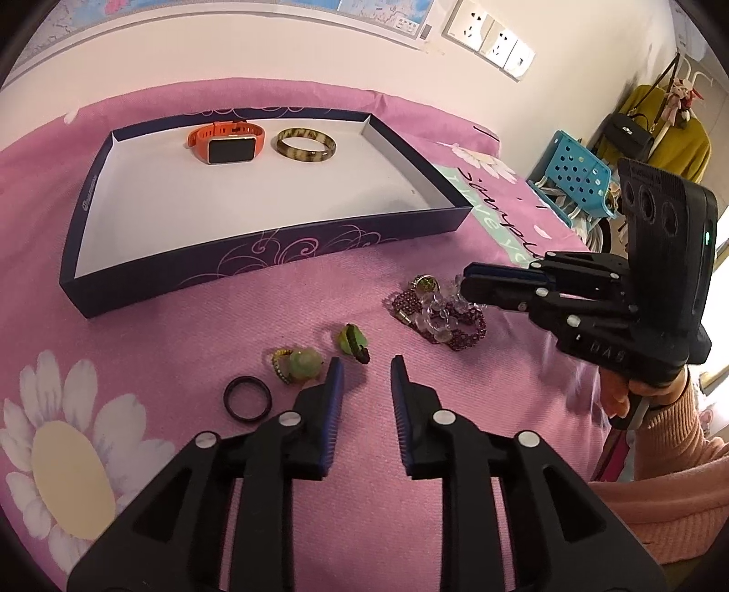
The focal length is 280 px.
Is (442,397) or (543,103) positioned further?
(543,103)

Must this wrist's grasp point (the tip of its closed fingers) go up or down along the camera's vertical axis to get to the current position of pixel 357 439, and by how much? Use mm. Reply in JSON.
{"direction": "down", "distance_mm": 33}

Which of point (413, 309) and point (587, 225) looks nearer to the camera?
point (413, 309)

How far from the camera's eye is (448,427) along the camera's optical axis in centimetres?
7.2

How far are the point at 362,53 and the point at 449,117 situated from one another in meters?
0.221

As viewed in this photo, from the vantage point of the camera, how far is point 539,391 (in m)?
0.171

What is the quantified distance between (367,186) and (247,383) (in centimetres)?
19.5

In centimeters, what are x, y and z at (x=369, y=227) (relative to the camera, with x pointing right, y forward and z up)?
(0.2, 17.7, 4.3)

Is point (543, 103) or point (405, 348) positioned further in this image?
point (543, 103)

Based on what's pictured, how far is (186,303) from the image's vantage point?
127 mm

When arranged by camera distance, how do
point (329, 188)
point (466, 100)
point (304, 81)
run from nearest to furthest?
1. point (329, 188)
2. point (304, 81)
3. point (466, 100)

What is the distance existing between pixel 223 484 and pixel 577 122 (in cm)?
113.5

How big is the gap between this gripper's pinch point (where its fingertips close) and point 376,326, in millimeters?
34

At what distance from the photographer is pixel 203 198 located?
16.9 cm

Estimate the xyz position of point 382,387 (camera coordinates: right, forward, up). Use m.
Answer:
(0.008, 0.140, -0.048)

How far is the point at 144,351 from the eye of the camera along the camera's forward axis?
0.104m

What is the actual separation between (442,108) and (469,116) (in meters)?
0.083

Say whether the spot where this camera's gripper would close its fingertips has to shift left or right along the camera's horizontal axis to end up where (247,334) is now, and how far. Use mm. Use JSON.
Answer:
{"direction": "left", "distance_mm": 60}

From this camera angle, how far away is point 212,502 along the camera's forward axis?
4.6 cm

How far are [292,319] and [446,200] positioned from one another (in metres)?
0.184

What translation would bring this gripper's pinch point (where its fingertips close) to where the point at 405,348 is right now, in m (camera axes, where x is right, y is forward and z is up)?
(0.022, 0.027, 0.004)

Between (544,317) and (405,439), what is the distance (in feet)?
0.333

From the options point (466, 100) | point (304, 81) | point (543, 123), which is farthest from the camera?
point (543, 123)

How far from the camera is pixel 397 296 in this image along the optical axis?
7.03 inches

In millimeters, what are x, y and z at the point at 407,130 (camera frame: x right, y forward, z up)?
(68, 410, 275)

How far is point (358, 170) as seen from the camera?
0.835ft

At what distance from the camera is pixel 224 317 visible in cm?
13.1
